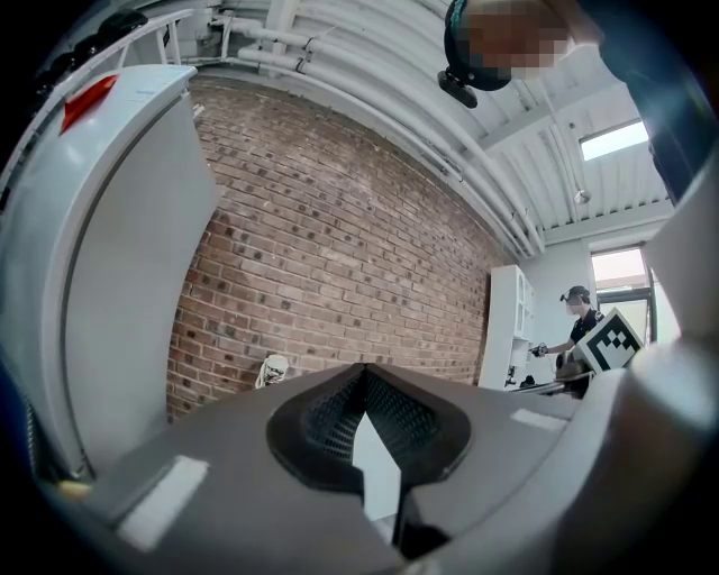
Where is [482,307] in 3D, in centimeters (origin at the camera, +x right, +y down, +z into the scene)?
(112.7, 22.4, 138.6)

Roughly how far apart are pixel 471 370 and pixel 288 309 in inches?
60.84

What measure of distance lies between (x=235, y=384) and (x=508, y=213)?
2.488 meters

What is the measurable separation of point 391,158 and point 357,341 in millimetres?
1237

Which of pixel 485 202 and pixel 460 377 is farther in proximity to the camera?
pixel 485 202

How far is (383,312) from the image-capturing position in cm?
90.2

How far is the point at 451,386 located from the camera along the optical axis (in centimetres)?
7.2

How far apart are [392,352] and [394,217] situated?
0.802 metres

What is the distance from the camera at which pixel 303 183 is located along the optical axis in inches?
30.24

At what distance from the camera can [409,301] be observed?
0.988 meters

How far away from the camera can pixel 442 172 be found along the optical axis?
4.229 ft

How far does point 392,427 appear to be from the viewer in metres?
0.076

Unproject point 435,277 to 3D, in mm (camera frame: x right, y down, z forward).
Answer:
(504, -36, 1110)

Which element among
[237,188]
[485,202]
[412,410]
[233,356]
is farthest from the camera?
[485,202]

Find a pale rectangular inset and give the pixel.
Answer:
[157,502]

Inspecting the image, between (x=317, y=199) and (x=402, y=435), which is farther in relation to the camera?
(x=317, y=199)

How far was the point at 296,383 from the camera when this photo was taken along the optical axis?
8.1cm

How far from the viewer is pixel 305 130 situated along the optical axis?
2.589ft
